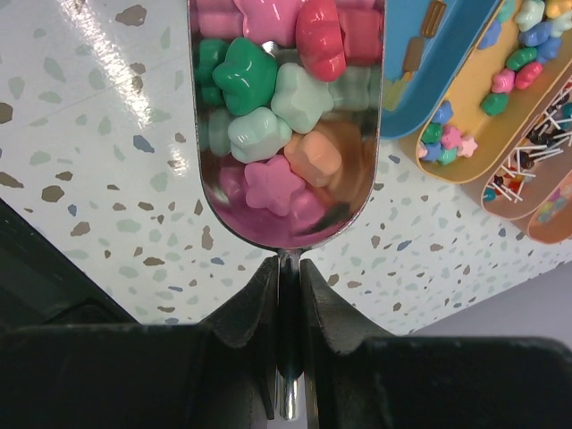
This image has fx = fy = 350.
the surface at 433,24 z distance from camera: 28.6 centimetres
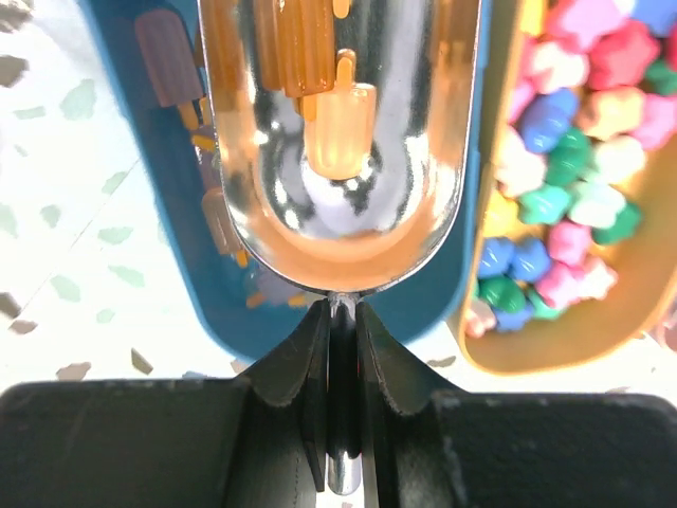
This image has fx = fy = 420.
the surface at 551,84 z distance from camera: 14.8 centimetres
